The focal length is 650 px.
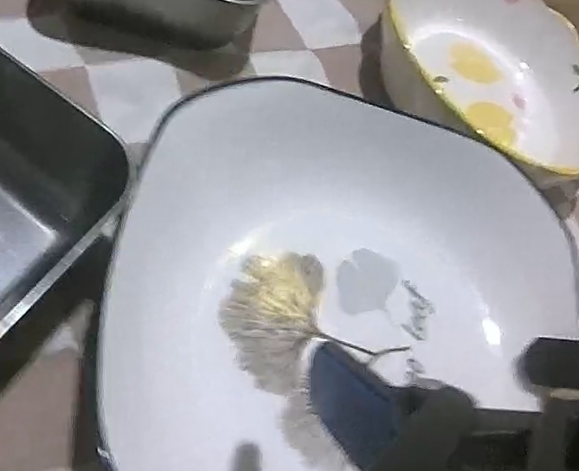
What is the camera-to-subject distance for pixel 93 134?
0.666ft

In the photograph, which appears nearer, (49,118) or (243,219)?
(49,118)

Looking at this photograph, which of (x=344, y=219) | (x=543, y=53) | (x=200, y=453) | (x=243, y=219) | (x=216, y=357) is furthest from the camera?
(x=543, y=53)

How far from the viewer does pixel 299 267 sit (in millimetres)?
258

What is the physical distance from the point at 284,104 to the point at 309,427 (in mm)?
120

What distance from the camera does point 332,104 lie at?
25.3 cm

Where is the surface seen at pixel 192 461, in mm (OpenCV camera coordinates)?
(-29, 74, 201)

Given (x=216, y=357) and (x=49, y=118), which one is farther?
(x=216, y=357)

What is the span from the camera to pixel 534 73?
369 mm

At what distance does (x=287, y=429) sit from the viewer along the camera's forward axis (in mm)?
225

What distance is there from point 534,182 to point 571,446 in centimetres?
22.2

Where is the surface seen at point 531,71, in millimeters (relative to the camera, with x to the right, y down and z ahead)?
(152, -96, 369)

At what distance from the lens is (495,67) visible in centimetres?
36.2

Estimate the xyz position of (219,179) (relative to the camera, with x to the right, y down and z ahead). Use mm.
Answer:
(-26, -20, 237)

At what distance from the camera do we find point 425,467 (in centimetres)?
8.1

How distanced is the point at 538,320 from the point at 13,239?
21.3 centimetres

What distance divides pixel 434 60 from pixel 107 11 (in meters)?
0.177

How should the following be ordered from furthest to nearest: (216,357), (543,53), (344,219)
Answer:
(543,53)
(344,219)
(216,357)

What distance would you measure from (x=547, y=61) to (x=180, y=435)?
30.4cm

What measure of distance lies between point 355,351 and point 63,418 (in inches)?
4.43

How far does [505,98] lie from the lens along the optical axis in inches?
13.80

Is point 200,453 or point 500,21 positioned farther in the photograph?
point 500,21

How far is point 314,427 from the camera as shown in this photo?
0.229 meters
